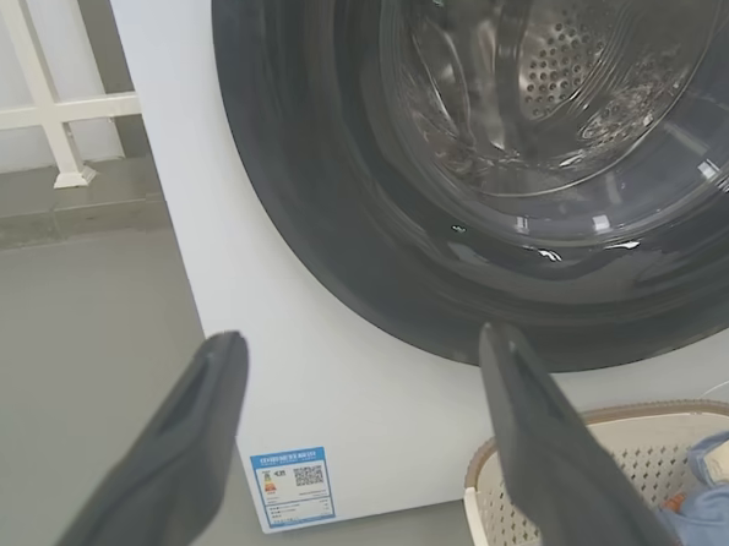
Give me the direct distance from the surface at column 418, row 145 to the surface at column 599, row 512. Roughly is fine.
approx 37 cm
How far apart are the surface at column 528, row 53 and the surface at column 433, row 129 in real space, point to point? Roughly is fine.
Around 9 cm.
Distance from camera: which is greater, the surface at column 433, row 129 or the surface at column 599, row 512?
The surface at column 433, row 129 is further away.
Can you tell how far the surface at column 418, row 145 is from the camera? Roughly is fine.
About 42 cm.
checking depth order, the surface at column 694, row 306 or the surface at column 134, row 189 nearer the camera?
The surface at column 694, row 306 is nearer the lens.
